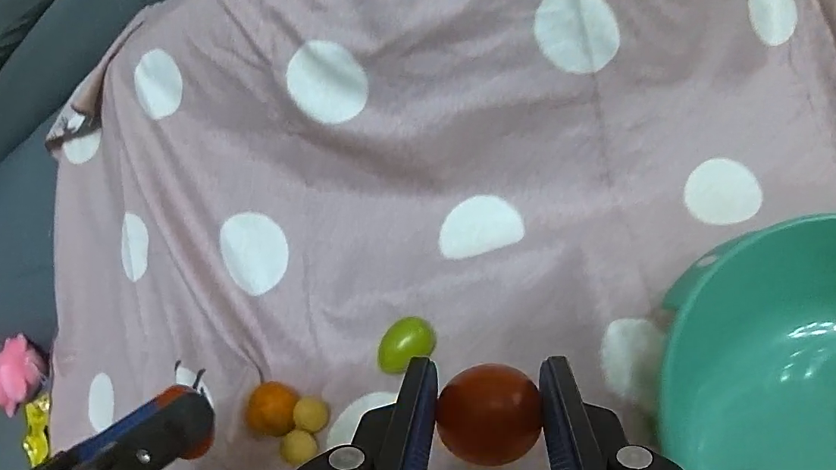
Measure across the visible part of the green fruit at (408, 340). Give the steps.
Actual span ≈ 4.5 cm
Opposite edges: (378, 360), (431, 326)
Span in pixels = √((431 − 378)² + (360 − 326)²) = 63 px
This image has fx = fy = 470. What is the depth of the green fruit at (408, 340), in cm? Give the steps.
Depth = focal length × actual span ÷ span in pixels = 470 × 4.5 ÷ 63 = 33.6 cm
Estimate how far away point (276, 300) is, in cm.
35.9
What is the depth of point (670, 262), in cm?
31.9
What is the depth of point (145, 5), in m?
0.422
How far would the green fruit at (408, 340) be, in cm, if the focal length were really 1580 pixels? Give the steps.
Depth = focal length × actual span ÷ span in pixels = 1580 × 4.5 ÷ 63 = 112.9 cm
